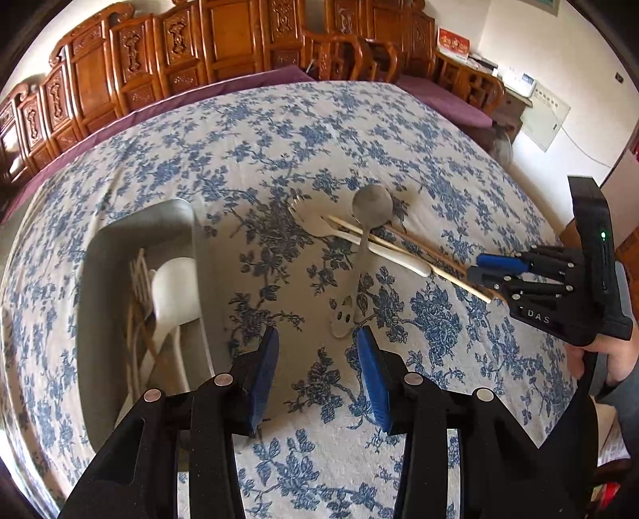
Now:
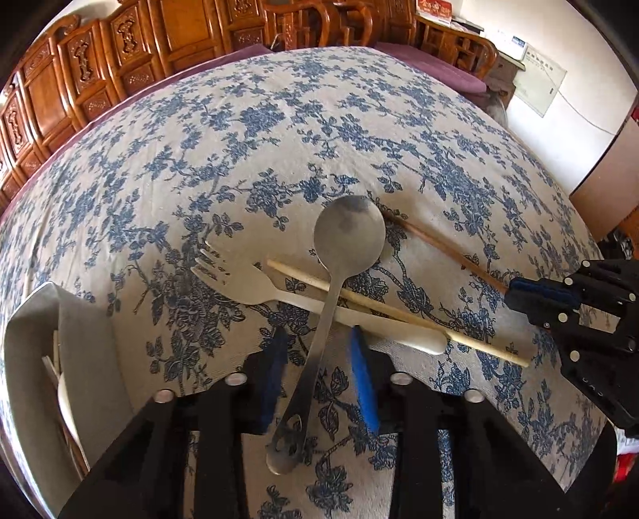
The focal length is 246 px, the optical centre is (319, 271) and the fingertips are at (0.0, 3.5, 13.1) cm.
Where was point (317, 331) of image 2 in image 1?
[357, 253]
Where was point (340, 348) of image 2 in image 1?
[369, 264]
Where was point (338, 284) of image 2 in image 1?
[367, 231]
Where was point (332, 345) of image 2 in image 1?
[365, 261]
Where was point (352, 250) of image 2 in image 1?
[374, 211]
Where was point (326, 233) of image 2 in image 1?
[360, 202]
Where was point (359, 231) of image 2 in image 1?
[379, 201]
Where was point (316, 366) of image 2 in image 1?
[358, 271]
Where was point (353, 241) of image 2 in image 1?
[375, 206]
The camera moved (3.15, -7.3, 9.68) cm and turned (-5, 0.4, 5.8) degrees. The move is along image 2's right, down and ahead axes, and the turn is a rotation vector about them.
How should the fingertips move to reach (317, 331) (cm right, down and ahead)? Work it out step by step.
Same point in image 1: (357, 253)
Lens distortion: small
With the camera's turn undone = (357, 253) rotated by (5, -0.4, -5.8) degrees = (353, 228)
Shift in y = 228 − 331 = -103 px
Pixels from centre = 228 − 271 = -43 px
Depth = (focal length × move down − pixels from centre × move ahead) / shift = (246 × (-7.3) − (-43) × 9.68) / (-103) = (-1795.8 − (-416.24)) / (-103) = -1379.56 / (-103) = 13.4 cm
Right of the camera = (x − centre x) × depth / focal length = (317 − 319) × 13.4 / 246 = -0.1 cm
Down from the camera = (y − centre y) × depth / focal length = (331 − 271) × 13.4 / 246 = 3.3 cm
From the fingertips = (right, down, depth) − fingertips = (-0.1, 3.3, 13.4) − (0.0, 3.5, 13.1) = (-0.1, -0.2, 0.3) cm
Between the fingers? yes
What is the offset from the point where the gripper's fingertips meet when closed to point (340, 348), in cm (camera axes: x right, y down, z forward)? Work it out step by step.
Same point in image 1: (369, 264)
Lens distortion: small
With the camera's turn undone = (369, 264) rotated by (5, -0.4, -5.8) degrees = (366, 237)
Shift in y = 237 − 348 = -111 px
Pixels from centre = 237 − 271 = -34 px
Depth = (focal length × move down − pixels from centre × move ahead) / shift = (246 × (-7.3) − (-34) × 9.68) / (-111) = (-1795.8 − (-329.12)) / (-111) = -1466.68 / (-111) = 13.2 cm
Right of the camera ≈ 1.2 cm
Down from the camera ≈ 4.3 cm
From the fingertips = (right, down, depth) − fingertips = (1.2, 4.3, 13.2) − (0.0, 3.5, 13.1) = (1.2, 0.8, 0.1) cm
Between the fingers? yes
